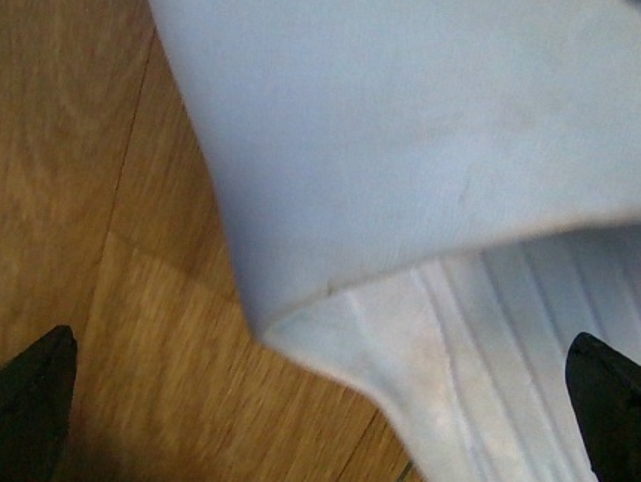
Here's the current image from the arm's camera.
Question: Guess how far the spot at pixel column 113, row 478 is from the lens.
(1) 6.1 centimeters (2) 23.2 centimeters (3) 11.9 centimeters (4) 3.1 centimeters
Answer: (2)

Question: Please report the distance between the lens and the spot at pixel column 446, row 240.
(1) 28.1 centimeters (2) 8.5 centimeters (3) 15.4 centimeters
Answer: (2)

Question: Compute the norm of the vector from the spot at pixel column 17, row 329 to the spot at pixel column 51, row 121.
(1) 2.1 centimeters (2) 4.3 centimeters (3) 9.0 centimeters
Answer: (3)

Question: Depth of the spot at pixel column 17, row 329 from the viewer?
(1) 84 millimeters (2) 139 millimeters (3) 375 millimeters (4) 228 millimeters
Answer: (4)

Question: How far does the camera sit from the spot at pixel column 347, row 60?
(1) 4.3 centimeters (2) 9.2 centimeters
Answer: (2)

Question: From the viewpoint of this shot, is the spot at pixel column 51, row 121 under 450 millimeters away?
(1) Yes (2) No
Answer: (1)

